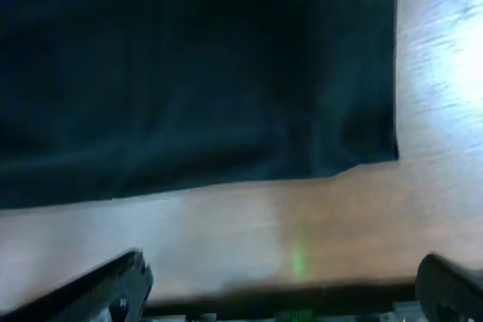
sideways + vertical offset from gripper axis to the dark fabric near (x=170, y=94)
Left: 0.051 meters, up: 0.044 meters.
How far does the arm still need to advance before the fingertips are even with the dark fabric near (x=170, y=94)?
0.058 meters.
